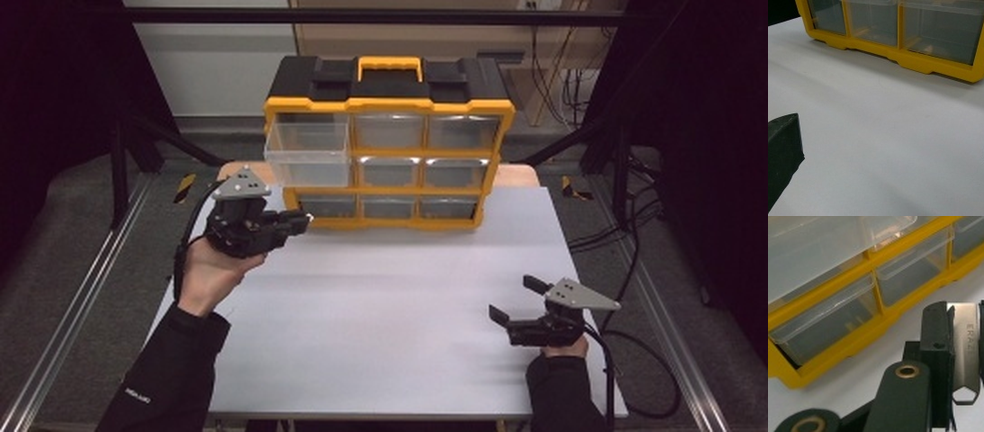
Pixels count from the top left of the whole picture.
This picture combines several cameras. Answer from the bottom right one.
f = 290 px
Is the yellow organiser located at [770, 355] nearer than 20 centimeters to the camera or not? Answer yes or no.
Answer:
no
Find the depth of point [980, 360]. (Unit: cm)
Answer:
9.0 centimeters
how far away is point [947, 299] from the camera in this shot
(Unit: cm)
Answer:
40.9 centimeters
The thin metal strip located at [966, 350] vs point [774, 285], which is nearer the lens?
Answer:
the thin metal strip located at [966, 350]
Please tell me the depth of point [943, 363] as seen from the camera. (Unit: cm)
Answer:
7.7 centimeters
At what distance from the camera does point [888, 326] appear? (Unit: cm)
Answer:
38.7 centimeters
